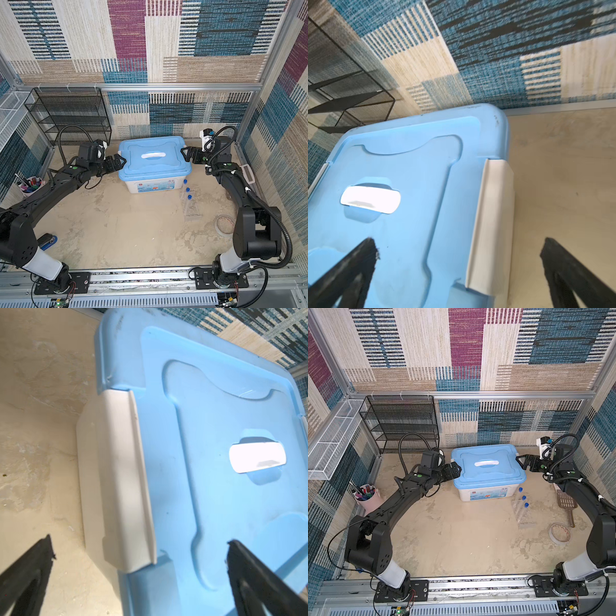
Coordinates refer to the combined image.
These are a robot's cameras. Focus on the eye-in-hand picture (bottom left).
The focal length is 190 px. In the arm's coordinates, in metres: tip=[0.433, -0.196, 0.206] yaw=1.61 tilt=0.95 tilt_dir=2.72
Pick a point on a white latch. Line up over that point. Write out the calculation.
White latch: pixel (117, 477)
Where the gripper would land: (132, 550)
Error right in the picture ≈ -0.011 m
Error up in the picture ≈ 0.034 m
Picture right, in the arm's axes = (cos(yaw), sin(yaw)) = (cos(1.61), sin(1.61)) = (-0.039, 0.999)
Picture up, in the arm's axes = (-sin(yaw), cos(yaw)) = (-0.999, -0.039)
Move = error right × picture right + error up × picture up = -0.011 × (-0.039, 0.999) + 0.034 × (-0.999, -0.039) = (-0.034, -0.012) m
New position = tip + move = (0.433, -0.196) + (-0.034, -0.012) = (0.399, -0.208) m
Length of the move = √((-0.034)² + (-0.012)²) = 0.036 m
Lined up before moving (within 0.02 m)? 0.036 ≥ 0.02, so no
